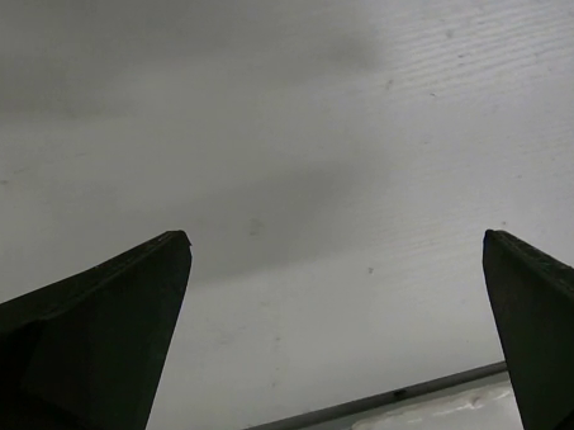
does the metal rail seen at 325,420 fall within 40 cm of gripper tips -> yes
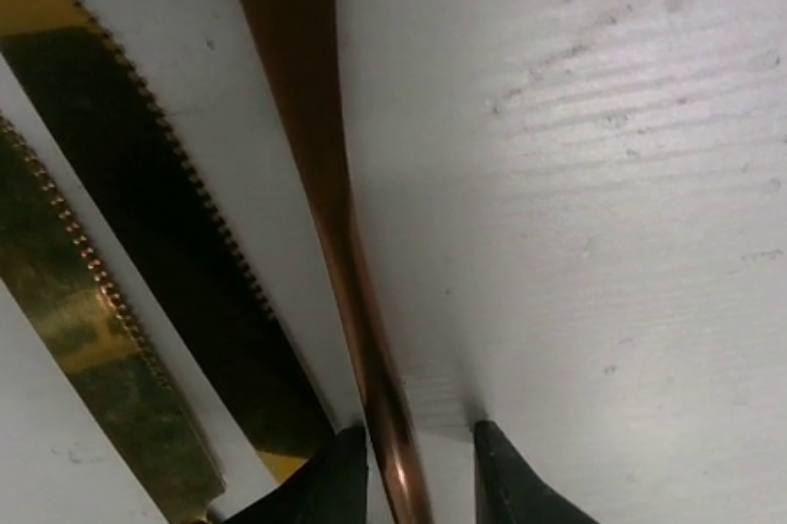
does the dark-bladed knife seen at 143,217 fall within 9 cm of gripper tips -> yes
